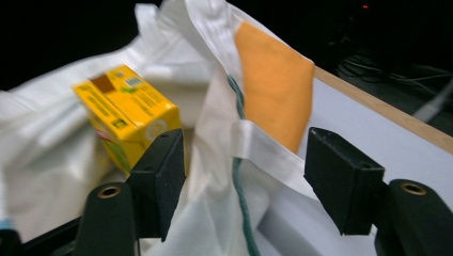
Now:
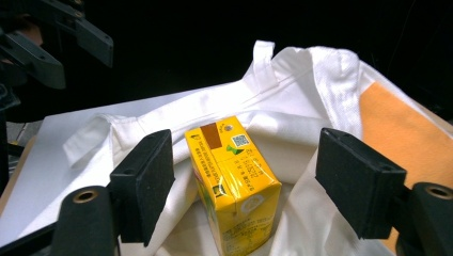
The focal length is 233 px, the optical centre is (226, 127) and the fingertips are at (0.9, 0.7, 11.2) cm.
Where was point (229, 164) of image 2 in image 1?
[126, 102]
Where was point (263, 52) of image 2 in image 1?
[146, 14]
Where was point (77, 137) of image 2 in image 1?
out of view
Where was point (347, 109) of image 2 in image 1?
[224, 41]
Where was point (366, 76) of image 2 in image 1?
[236, 16]
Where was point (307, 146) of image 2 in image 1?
[201, 85]
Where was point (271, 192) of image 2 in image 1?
[172, 117]
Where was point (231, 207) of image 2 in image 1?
[136, 136]
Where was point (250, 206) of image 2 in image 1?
[155, 133]
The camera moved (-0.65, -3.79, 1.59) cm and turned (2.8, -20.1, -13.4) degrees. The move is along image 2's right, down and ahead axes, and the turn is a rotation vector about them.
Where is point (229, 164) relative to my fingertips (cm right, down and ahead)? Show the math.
In image 1: (126, 102)
Lens distortion: small
With the camera's turn undone = (126, 102) rotated by (-2.8, 20.1, 13.4) degrees = (219, 103)
Shift in y = 103 - 164 = -61 px
Pixels from centre = 103 - 127 = -24 px
Depth = (focal length * move down - pixels from centre * move ahead) / shift = (233 * (-3.79) - (-24) * 1.59) / (-61) = (-883.07 - (-38.16)) / (-61) = -844.91 / (-61) = 13.9 cm
Right of the camera = (x - centre x) * depth / focal length = (229 - 226) * 13.9 / 233 = 0.2 cm
Down from the camera = (y - centre y) * depth / focal length = (164 - 127) * 13.9 / 233 = 2.2 cm
Offset = (right, down, depth) - fingertips = (0.2, 2.2, 13.9) - (0.9, 0.7, 11.2) = (-0.7, 1.5, 2.7) cm
Between the fingers? no
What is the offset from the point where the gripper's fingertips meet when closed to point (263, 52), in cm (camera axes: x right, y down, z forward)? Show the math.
In image 1: (146, 14)
Lens distortion: small
With the camera's turn undone = (146, 14) rotated by (-2.8, 20.1, 13.4) degrees = (256, 26)
Shift in y = 26 - 52 = -26 px
Pixels from centre = 26 - 127 = -101 px
Depth = (focal length * move down - pixels from centre * move ahead) / shift = (233 * (-3.79) - (-101) * 1.59) / (-26) = (-883.07 - (-160.59)) / (-26) = -722.48 / (-26) = 27.8 cm
Right of the camera = (x - centre x) * depth / focal length = (263 - 226) * 27.8 / 233 = 4.4 cm
Down from the camera = (y - centre y) * depth / focal length = (52 - 127) * 27.8 / 233 = -8.9 cm
Offset = (right, down, depth) - fingertips = (4.4, -8.9, 27.8) - (0.9, 0.7, 11.2) = (3.5, -9.6, 16.6) cm
Between the fingers? no
